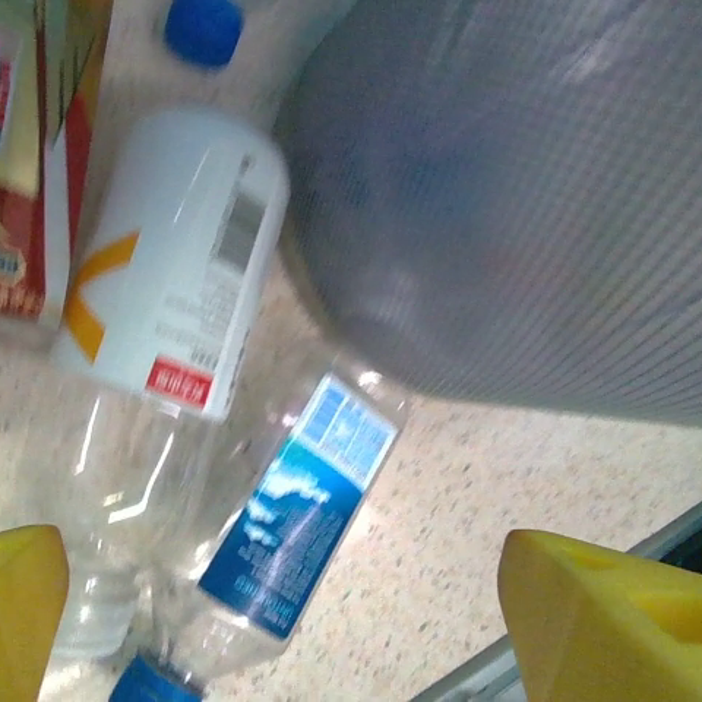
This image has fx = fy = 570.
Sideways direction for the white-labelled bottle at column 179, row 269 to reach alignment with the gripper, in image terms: right.
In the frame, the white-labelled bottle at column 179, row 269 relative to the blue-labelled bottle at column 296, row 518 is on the left.
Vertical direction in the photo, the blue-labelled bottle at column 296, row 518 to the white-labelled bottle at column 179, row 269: up.
